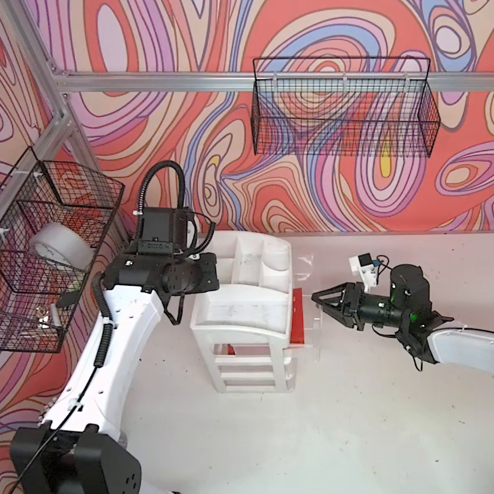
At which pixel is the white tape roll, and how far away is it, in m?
(59, 244), 0.749 m
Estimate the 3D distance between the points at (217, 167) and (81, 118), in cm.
32.1
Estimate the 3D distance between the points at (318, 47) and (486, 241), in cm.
70.5
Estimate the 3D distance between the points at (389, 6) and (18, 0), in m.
0.69
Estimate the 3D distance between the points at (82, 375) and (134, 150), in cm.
76.1
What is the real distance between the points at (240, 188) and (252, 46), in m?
0.36
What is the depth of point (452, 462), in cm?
83.8
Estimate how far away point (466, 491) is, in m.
0.82
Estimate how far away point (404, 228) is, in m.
1.25
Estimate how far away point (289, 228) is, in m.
1.25
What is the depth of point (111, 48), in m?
0.87
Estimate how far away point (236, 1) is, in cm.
82.4
